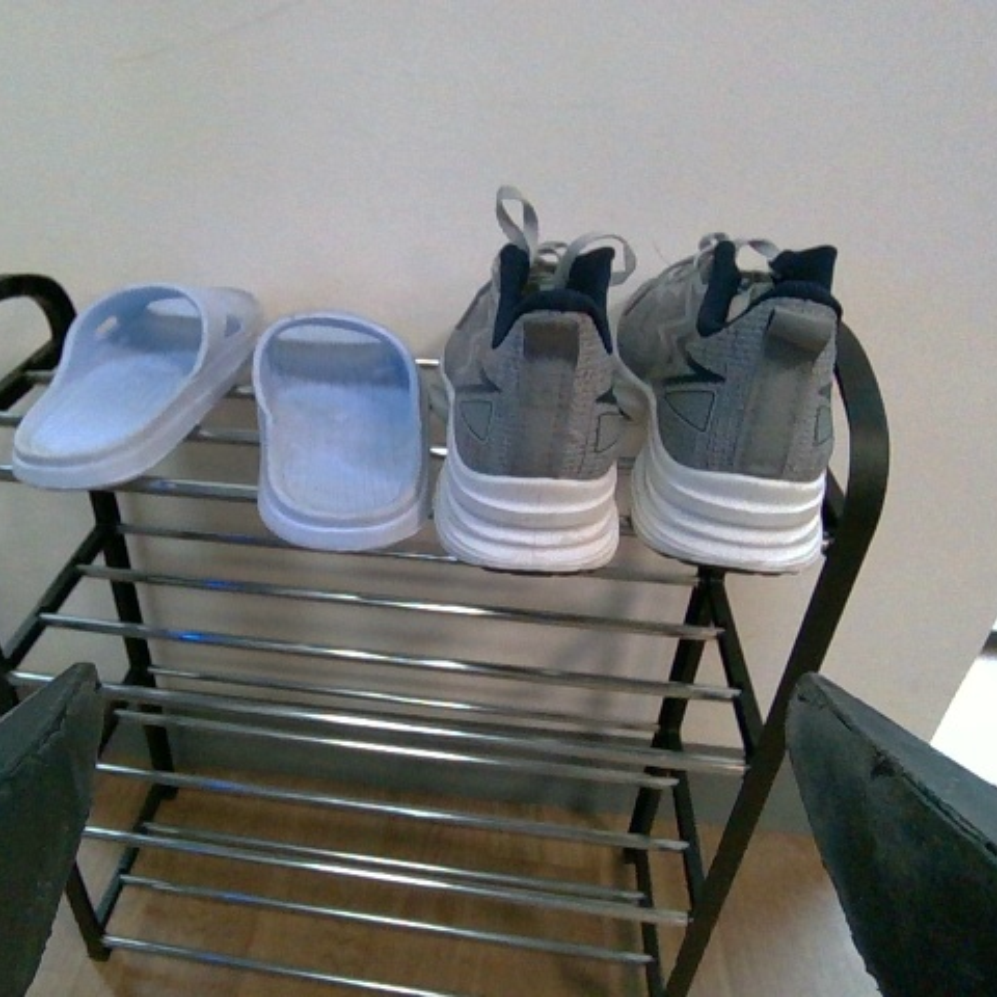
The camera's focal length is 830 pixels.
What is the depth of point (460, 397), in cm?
36.8
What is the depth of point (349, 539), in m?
0.376
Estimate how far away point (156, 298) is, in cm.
47.0
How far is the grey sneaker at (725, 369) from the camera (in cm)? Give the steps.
Real size ≈ 13.1 cm
Endpoints: (714, 563), (734, 241)
Apparent size = √((734 − 714)² + (563 − 241)²) = 323 px
Distance from the camera = focal length × real size ÷ apparent size = 830 × 13.1 ÷ 323 = 33.7 cm
